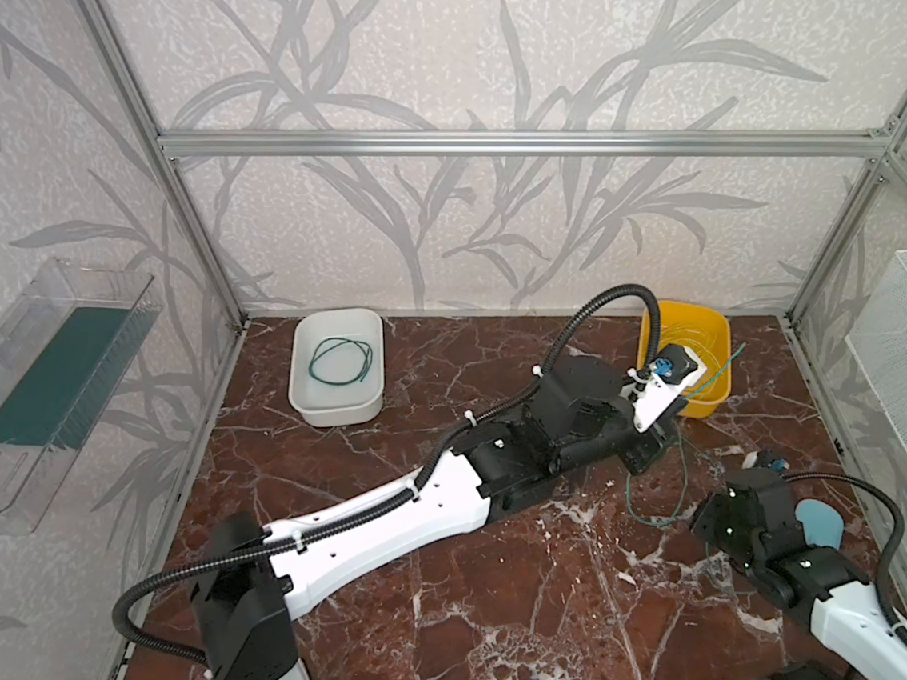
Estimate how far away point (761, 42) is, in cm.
87.0
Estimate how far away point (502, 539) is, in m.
0.926
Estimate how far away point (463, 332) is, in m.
1.218
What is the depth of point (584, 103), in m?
0.940
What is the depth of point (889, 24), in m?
0.853
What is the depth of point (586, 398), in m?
0.510
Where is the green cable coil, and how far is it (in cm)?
(327, 344), 117.4 cm
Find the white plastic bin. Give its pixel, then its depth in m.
(337, 362), 1.151 m
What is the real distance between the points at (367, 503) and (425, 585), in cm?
45.7
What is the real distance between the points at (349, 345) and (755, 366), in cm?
80.2
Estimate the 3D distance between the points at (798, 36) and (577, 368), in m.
0.701
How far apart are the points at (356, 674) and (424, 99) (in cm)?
85.4
